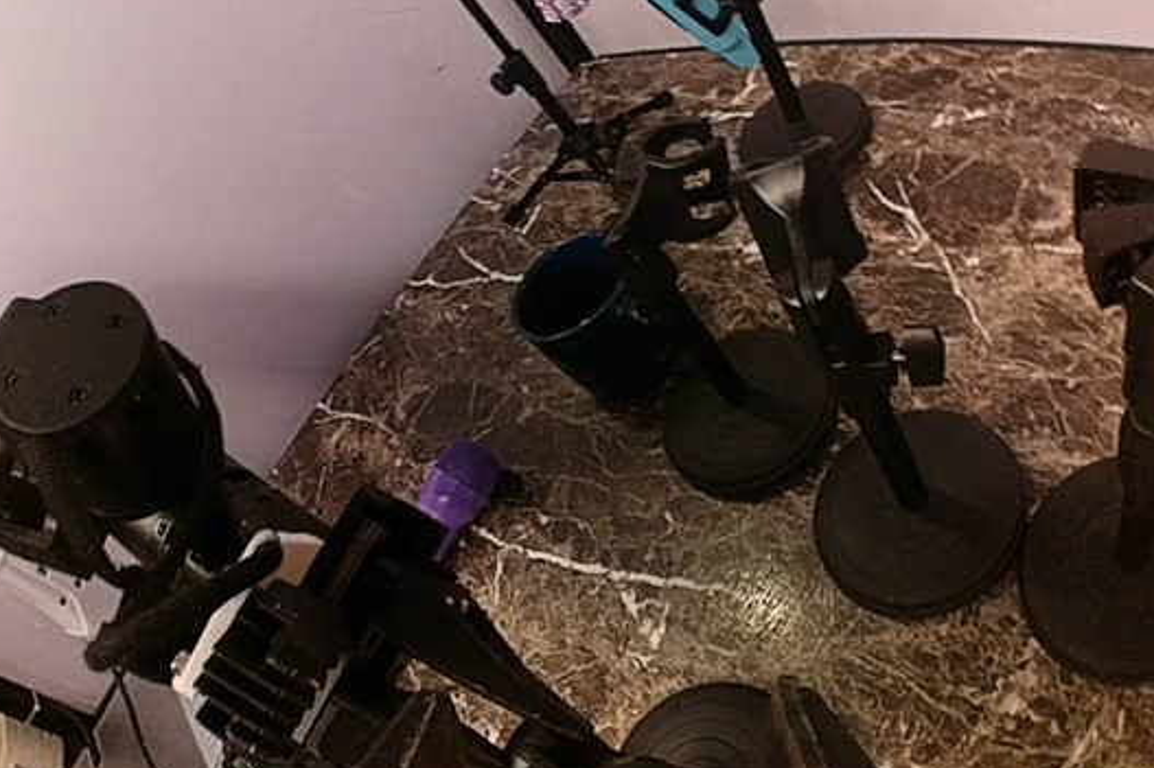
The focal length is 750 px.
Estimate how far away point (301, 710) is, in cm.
13.8
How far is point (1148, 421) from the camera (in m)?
0.175
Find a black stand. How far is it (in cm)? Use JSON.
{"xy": [1135, 556], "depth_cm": 25.1}
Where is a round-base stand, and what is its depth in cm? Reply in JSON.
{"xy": [905, 563], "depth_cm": 32.8}
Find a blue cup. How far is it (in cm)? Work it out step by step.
Location: (574, 294)
Edge pixels: (541, 256), (639, 396)
Span in pixels = √((639 - 541)² + (396 - 256)²) = 171 px
Real span ≈ 11.6 cm
Depth = focal length · real span / span in pixels = 750 · 11.6 / 171 = 50.9 cm
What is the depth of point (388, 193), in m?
0.798
